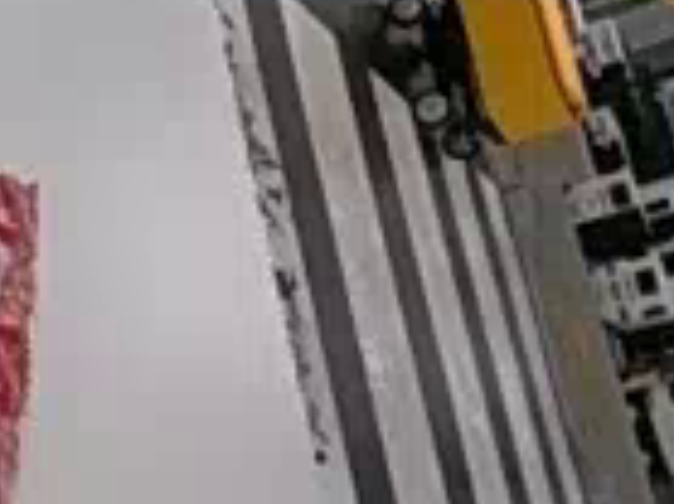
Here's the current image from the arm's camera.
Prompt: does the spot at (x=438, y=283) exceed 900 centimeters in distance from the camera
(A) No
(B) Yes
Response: A

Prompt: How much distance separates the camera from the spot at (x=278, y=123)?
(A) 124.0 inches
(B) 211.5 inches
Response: A

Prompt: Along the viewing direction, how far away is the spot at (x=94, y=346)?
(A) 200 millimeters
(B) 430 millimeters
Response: B

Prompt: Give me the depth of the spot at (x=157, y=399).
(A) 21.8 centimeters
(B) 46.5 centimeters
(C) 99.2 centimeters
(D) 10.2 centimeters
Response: B

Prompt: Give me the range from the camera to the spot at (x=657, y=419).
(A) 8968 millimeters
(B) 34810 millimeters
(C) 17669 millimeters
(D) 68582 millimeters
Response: A

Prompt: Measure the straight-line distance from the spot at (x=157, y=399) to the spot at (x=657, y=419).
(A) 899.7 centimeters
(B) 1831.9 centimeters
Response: A

